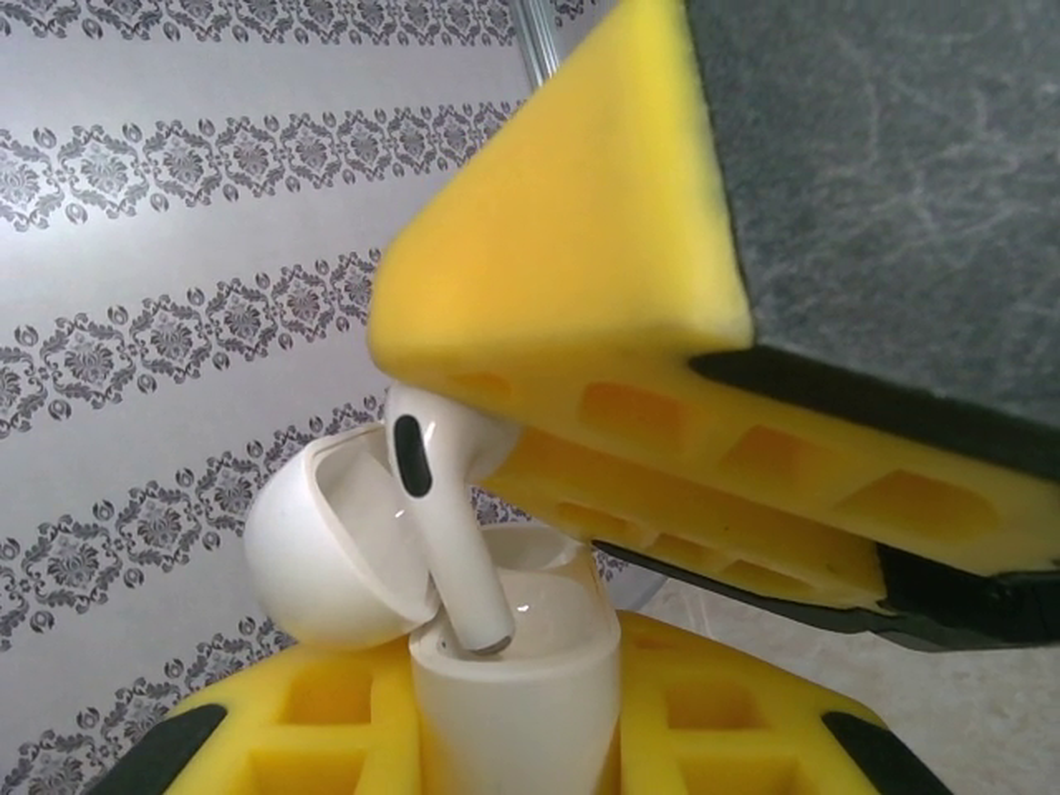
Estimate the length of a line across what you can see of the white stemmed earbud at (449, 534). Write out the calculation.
Actual span ≈ 2.2 cm
Opposite edges: (448, 618), (451, 401)
Apparent span = √((451 − 448)² + (618 − 401)²) = 217 px
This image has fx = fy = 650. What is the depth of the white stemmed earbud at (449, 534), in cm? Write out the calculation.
Distance from the camera = focal length × actual span / apparent span = 650 × 2.2 / 217 = 6.6 cm
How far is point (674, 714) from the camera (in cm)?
6.9
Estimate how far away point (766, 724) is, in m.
0.06
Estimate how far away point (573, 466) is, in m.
0.08
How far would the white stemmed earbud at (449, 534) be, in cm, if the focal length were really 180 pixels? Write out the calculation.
Distance from the camera = focal length × actual span / apparent span = 180 × 2.2 / 217 = 1.8 cm
